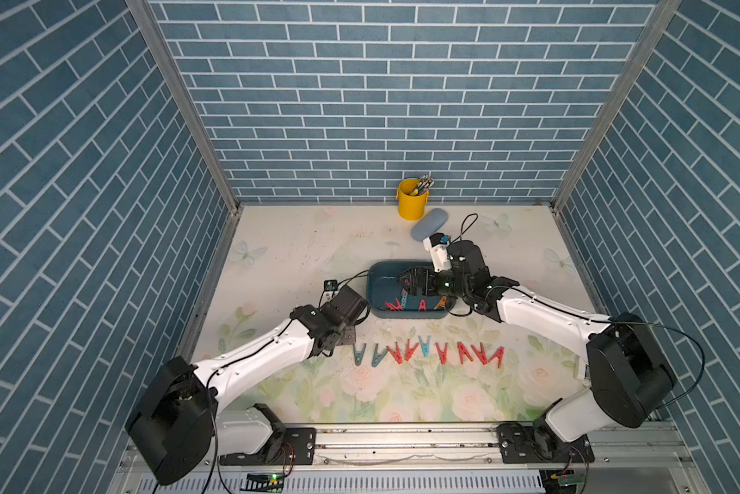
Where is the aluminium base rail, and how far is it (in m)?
(456, 449), 0.766 m
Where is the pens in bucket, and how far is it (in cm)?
(425, 183), 105.7 cm
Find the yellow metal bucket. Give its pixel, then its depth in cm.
(412, 207), 117.0 cm
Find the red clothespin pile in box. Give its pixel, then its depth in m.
(423, 304), 0.961 m
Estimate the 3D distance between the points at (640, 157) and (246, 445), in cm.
109.9
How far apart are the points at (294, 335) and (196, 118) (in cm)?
76.3
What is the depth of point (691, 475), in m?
0.737
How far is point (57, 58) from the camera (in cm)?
58.7
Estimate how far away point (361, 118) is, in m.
1.003
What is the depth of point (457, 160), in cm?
112.6
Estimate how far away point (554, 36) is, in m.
0.839
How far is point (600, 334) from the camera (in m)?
0.479
